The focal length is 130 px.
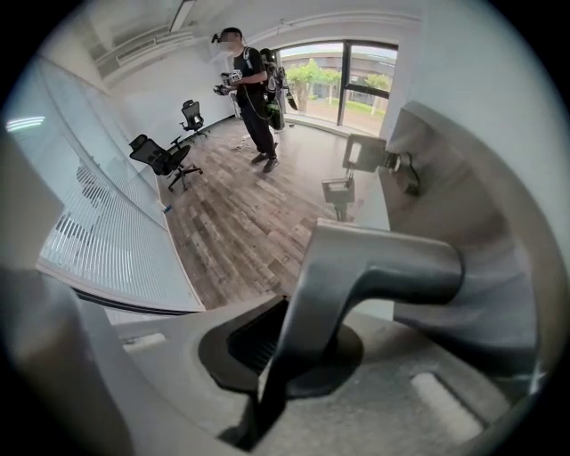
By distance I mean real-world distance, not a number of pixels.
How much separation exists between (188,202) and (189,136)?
2.937 metres

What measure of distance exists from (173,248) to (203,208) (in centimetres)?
55.1

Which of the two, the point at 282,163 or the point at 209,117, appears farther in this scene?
the point at 209,117

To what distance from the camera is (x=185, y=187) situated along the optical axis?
165.0 cm

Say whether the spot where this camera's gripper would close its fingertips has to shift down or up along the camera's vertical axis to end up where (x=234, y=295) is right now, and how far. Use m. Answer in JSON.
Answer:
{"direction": "down", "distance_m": 0.447}

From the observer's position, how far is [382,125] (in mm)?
1490

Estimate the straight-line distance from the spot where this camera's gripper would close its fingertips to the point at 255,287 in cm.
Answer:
94.9

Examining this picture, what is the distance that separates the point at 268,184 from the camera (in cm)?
150.3

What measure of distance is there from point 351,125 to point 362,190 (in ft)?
5.563

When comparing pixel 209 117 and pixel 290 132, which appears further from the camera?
pixel 209 117

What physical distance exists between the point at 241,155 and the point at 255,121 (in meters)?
0.811

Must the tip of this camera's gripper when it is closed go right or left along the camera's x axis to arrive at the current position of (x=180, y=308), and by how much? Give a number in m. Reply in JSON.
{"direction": "left", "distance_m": 0.645}

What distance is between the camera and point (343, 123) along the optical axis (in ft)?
6.939

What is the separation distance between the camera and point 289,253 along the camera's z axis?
106.8cm

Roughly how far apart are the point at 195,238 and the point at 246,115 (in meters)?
1.412

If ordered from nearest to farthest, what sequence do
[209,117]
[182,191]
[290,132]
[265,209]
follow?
[265,209]
[182,191]
[290,132]
[209,117]

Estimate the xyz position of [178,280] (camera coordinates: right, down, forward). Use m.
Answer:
(-0.853, 0.406, 0.860)

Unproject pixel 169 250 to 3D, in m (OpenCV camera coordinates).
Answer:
(-1.111, 0.209, 1.038)

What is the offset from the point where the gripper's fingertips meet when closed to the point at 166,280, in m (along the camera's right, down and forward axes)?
(-0.828, 0.306, 0.618)

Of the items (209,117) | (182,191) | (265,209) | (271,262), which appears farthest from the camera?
(209,117)

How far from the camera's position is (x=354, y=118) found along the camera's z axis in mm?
1890

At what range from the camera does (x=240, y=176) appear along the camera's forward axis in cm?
163.4

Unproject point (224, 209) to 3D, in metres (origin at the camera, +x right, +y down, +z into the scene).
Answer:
(-0.662, -0.204, 1.364)

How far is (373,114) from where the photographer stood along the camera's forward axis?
5.172 ft

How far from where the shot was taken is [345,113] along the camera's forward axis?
1.945m

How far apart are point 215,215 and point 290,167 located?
3.530ft

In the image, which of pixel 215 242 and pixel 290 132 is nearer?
pixel 215 242
